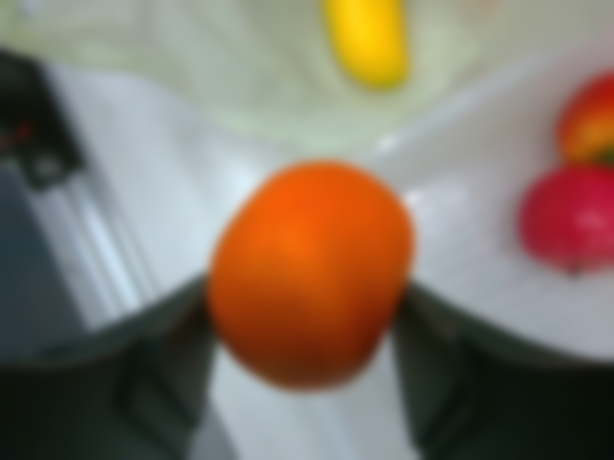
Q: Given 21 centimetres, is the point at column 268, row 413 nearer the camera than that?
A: No.
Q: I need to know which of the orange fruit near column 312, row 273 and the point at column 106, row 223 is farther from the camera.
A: The point at column 106, row 223.
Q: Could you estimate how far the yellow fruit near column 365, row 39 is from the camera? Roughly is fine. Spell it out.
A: Thirty centimetres.
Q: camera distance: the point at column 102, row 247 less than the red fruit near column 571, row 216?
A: No.
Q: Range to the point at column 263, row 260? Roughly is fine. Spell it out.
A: Ten centimetres.
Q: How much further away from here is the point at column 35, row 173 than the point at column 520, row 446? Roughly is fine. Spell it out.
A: Thirty-four centimetres.
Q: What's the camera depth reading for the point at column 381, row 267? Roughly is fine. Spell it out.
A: Eleven centimetres.
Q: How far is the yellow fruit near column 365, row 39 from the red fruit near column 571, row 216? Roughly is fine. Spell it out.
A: Twenty centimetres.
